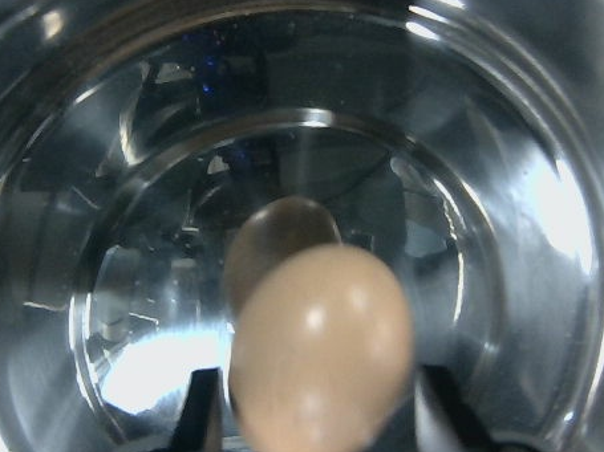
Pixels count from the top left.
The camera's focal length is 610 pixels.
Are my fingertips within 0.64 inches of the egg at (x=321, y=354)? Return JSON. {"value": false}
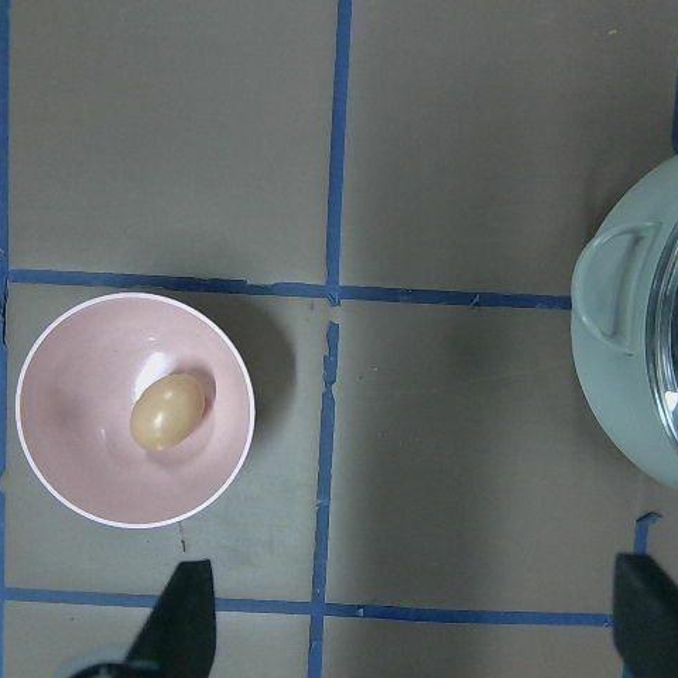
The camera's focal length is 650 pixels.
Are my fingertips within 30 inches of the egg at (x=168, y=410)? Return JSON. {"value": true}
